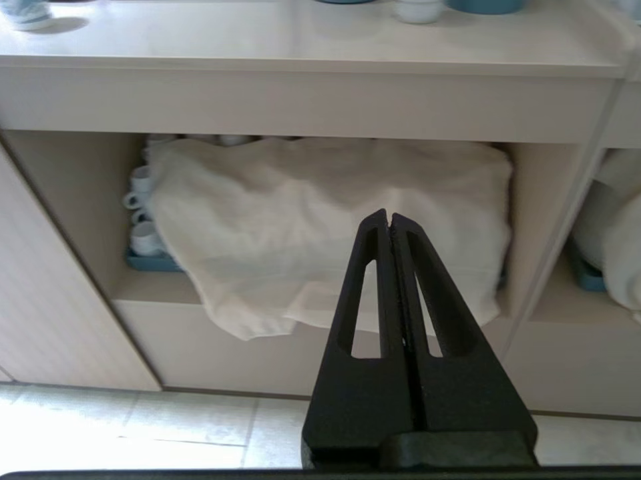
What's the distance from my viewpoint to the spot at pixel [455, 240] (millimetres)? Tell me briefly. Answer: Somewhere near 799 mm.
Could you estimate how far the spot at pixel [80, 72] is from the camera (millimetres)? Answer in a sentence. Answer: The depth is 567 mm.
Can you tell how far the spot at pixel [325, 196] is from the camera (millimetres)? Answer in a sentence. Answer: I'd say 803 mm.
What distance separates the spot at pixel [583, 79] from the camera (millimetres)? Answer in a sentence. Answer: It's 486 mm away.
